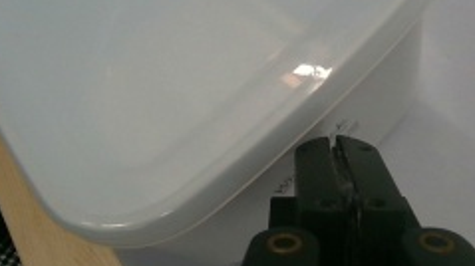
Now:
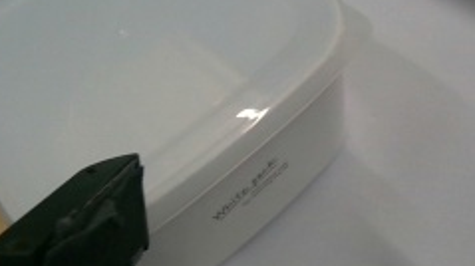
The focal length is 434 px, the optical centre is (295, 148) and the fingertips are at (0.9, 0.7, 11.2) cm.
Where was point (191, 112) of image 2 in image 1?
[243, 70]
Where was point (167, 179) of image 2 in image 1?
[223, 155]
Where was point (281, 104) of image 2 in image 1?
[353, 56]
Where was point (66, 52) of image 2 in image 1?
[94, 3]
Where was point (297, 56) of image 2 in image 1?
out of view
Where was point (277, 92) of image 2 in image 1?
[346, 41]
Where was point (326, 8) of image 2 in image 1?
out of view
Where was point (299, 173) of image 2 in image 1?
[370, 131]
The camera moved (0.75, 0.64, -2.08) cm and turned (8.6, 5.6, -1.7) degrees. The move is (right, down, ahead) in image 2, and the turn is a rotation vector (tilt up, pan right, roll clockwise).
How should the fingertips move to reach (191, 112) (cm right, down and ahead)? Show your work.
In image 1: (243, 70)
Lens distortion: small
With the camera's turn undone = (243, 70) rotated by (-8.6, -5.6, 1.7) degrees = (202, 133)
Shift in y = 133 - 112 = 21 px
Pixels from centre = 133 - 148 = -15 px
Depth = (focal length · move down - pixels from centre · move ahead) / shift = (434 · 0.64 - (-15) · (-2.08)) / 21 = (277.76 - 31.2) / 21 = 246.56 / 21 = 11.7 cm
Right of the camera = (x - centre x) · depth / focal length = (191 - 295) · 11.7 / 434 = -2.8 cm
Down from the camera = (y - centre y) · depth / focal length = (112 - 148) · 11.7 / 434 = -1.0 cm
From the fingertips = (right, down, depth) - fingertips = (-2.8, -1.0, 11.7) - (0.9, 0.7, 11.2) = (-3.7, -1.7, 0.5) cm
Would closing now pinch that exact spot? maybe
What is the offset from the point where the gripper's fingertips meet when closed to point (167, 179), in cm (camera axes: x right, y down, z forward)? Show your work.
In image 1: (223, 155)
Lens distortion: small
With the camera's turn undone = (223, 155) rotated by (-8.6, -5.6, 1.7) degrees = (176, 219)
Shift in y = 219 - 179 = 40 px
Pixels from centre = 219 - 148 = 71 px
Depth = (focal length · move down - pixels from centre · move ahead) / shift = (434 · 0.64 - 71 · (-2.08)) / 40 = (277.76 - (-147.68)) / 40 = 425.44 / 40 = 10.6 cm
Right of the camera = (x - centre x) · depth / focal length = (167 - 295) · 10.6 / 434 = -3.1 cm
Down from the camera = (y - centre y) · depth / focal length = (179 - 148) · 10.6 / 434 = 0.8 cm
From the fingertips = (right, down, depth) - fingertips = (-3.1, 0.8, 10.6) - (0.9, 0.7, 11.2) = (-4.0, 0.1, -0.6) cm
Would closing now pinch that exact spot? maybe
